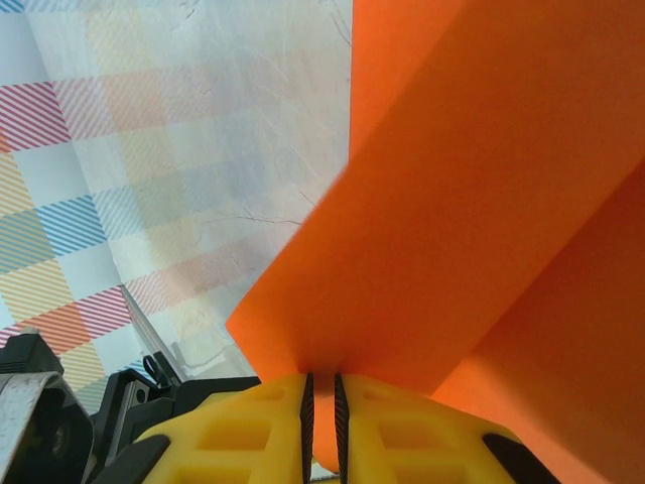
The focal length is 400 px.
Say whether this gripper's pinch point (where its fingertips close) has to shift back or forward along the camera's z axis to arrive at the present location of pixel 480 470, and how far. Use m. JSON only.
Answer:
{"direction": "back", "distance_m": 0.039}

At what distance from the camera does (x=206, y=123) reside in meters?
0.169

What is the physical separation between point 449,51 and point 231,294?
18.3 centimetres

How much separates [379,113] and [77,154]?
0.613 meters

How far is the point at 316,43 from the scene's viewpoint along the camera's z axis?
9.9 centimetres

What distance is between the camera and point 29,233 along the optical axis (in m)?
0.608

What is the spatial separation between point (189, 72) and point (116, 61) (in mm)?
118

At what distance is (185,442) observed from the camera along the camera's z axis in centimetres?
6.1

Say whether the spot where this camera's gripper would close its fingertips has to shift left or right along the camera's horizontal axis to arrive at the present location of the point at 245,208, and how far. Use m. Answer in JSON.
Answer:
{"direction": "left", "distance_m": 0.032}

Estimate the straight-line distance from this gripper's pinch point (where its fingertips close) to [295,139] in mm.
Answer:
73

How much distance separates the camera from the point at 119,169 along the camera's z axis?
35.9 centimetres

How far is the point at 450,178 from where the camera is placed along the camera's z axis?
0.227ft

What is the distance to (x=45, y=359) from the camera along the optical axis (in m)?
0.117

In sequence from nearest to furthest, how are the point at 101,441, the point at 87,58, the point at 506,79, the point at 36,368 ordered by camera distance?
1. the point at 506,79
2. the point at 36,368
3. the point at 101,441
4. the point at 87,58

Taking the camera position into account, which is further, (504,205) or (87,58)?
(87,58)

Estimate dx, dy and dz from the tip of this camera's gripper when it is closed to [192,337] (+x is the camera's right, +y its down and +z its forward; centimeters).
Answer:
(-11.1, 4.7, 25.4)

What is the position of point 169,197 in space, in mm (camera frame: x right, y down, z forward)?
(-95, -30, 253)

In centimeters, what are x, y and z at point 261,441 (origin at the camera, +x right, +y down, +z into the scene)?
(-0.9, 3.3, 6.6)

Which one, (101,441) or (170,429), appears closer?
(170,429)

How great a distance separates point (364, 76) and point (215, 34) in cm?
8.4

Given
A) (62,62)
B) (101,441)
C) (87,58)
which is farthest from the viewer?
(62,62)

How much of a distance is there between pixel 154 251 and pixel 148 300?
6.21 inches

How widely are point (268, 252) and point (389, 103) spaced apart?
0.323 feet

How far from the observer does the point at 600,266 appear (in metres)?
0.064

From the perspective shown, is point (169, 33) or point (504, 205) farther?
point (169, 33)

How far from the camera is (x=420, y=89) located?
6.6cm

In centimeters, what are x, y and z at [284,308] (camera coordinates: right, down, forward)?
(-0.7, 1.4, 8.9)
